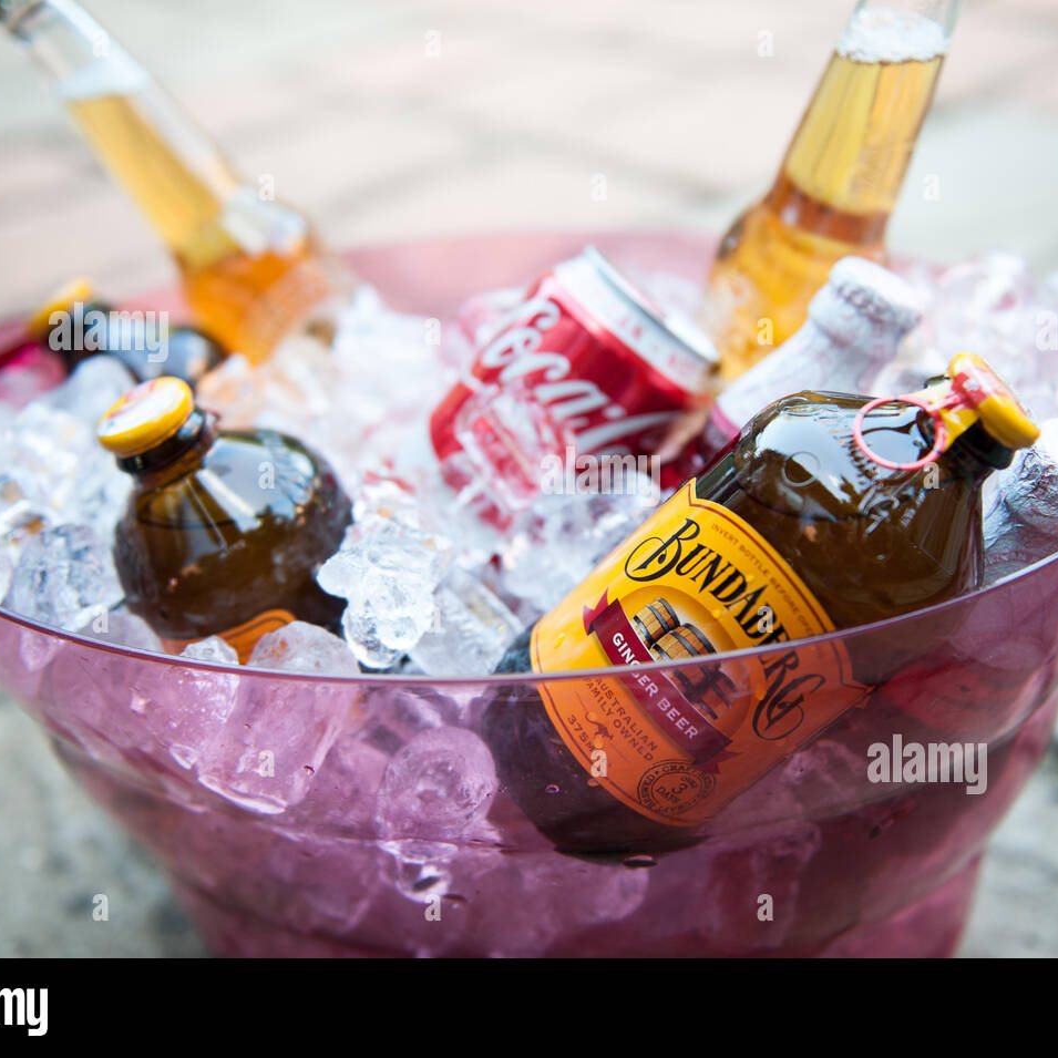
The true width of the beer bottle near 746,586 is 7 cm.
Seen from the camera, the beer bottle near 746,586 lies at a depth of 35 cm.
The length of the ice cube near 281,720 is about 5 cm.
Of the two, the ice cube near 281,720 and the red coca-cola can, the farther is the red coca-cola can.
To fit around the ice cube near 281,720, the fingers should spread 4 cm.
